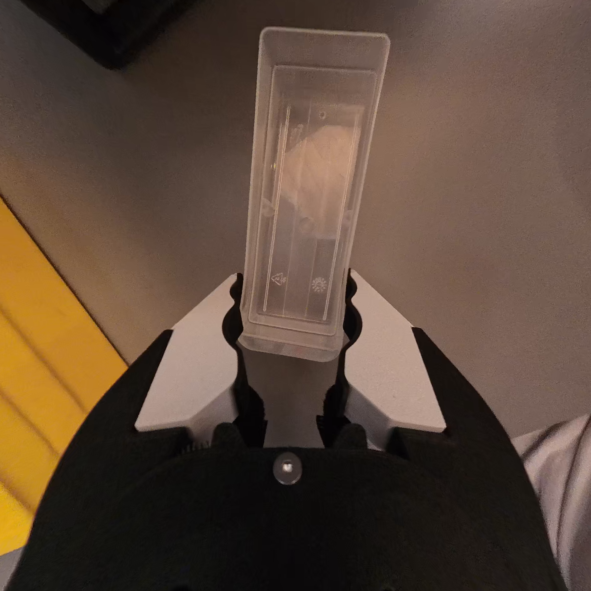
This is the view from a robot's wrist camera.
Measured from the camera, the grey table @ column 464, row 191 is 16 centimeters away.
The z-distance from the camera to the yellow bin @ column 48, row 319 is 17 centimeters.
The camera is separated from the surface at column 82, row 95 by 17 centimeters.
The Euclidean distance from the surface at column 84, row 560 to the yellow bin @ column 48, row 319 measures 19 centimeters.
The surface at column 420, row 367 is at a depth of 8 centimeters.
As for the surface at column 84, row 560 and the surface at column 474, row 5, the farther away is the surface at column 474, row 5.
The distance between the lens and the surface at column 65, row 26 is 12 centimeters.
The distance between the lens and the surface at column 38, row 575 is 4 centimeters.
